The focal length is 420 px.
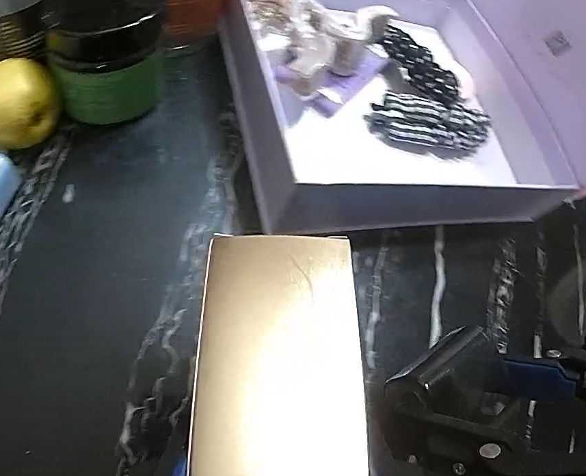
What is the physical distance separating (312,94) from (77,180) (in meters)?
0.148

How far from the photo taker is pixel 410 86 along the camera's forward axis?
1.054 feet

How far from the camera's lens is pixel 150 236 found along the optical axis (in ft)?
0.719

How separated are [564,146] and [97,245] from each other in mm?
323

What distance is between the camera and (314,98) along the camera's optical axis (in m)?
0.277

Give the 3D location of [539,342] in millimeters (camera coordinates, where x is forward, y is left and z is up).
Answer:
(263, -183, -68)

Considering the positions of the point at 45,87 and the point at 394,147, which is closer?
the point at 45,87

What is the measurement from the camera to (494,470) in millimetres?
94

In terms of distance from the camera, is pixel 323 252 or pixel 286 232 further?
pixel 286 232

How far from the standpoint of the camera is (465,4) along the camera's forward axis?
12.98 inches

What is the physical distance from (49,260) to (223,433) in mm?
162

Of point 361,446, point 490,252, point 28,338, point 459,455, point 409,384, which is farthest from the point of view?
point 490,252

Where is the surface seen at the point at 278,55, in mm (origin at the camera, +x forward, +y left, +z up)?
(294, 9, 138)

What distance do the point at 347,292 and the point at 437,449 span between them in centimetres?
6.2

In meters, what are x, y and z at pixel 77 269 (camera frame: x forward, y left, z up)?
(0.202, 0.114, -0.013)

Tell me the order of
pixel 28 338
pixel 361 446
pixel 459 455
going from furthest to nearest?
pixel 28 338 → pixel 459 455 → pixel 361 446

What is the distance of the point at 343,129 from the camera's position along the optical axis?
0.280 meters

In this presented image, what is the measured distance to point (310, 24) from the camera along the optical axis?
0.266 m

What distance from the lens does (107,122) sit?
0.234 meters

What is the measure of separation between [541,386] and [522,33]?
29.0 centimetres

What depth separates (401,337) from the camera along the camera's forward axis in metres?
0.234

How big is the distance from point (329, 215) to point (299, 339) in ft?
0.410

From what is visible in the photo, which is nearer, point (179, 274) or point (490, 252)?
point (179, 274)
